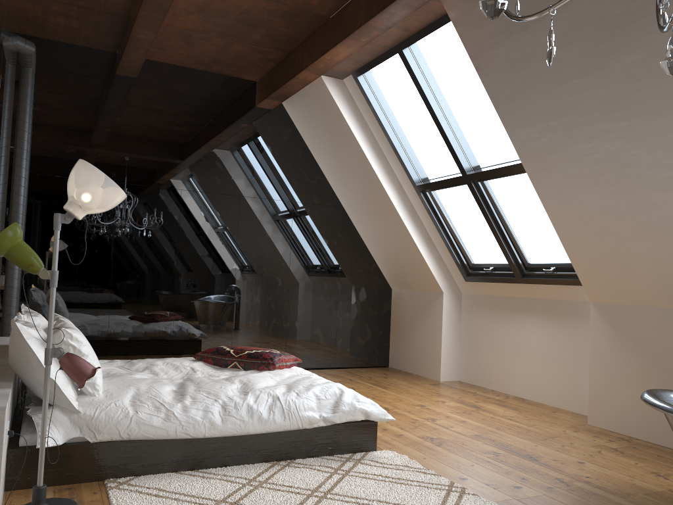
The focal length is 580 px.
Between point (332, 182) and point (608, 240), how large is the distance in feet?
11.8

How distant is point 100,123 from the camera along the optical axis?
604 centimetres

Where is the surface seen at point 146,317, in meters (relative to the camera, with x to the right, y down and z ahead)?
(-2.02, 0.70, 6.20)

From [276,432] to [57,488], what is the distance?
117 centimetres

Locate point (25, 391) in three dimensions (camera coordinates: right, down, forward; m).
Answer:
(-2.21, 0.99, 4.14)

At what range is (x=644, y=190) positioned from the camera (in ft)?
12.5

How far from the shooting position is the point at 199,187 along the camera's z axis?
21.3ft

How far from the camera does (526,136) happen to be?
4.33m

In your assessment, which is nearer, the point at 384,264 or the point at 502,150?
the point at 502,150

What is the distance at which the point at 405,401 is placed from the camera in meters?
5.38

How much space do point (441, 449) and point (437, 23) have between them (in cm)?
322

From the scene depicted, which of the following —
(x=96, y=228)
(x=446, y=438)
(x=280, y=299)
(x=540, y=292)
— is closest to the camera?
(x=446, y=438)

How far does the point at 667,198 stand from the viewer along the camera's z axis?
12.2 ft

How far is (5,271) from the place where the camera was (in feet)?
17.9

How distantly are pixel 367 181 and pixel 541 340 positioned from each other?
8.14 feet

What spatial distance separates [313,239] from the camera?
23.3ft

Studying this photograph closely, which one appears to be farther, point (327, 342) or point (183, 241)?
point (327, 342)

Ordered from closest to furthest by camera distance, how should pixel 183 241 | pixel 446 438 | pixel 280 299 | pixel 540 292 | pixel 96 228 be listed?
pixel 446 438 < pixel 540 292 < pixel 96 228 < pixel 183 241 < pixel 280 299

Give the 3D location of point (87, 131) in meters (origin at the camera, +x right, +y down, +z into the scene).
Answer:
(-2.55, -1.24, 5.98)

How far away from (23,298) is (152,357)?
1387 mm

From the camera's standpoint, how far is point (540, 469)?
11.6 ft

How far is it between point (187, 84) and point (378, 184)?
2384 millimetres
